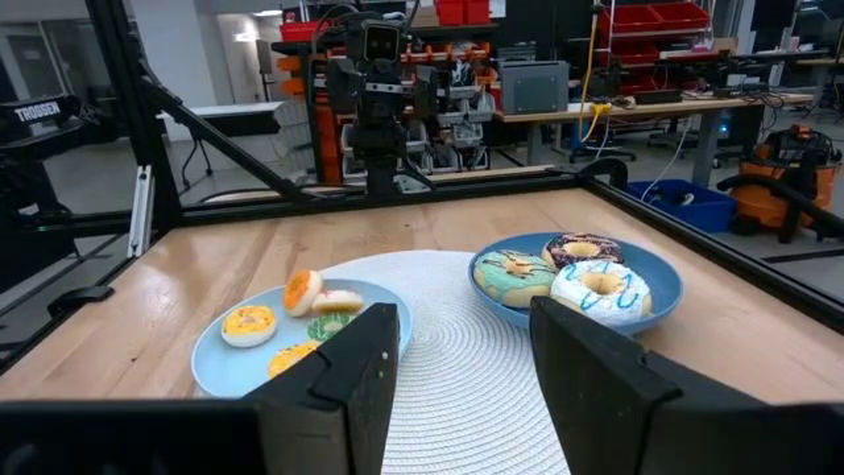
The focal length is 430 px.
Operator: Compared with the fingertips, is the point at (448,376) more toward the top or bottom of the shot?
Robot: The point at (448,376) is nearer the bottom of the shot than the fingertips.
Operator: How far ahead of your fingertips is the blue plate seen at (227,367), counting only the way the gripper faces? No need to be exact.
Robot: Along the tool axis, the blue plate seen at (227,367) sits beyond the tool tip by 20 centimetres.
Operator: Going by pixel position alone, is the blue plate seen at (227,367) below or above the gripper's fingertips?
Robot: The blue plate seen at (227,367) appears below the gripper's fingertips in the camera image.
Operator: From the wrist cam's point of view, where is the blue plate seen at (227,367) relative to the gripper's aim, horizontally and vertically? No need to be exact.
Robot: Centering the claw on the blue plate seen at (227,367) means moving it 17 centimetres left and 17 centimetres down.
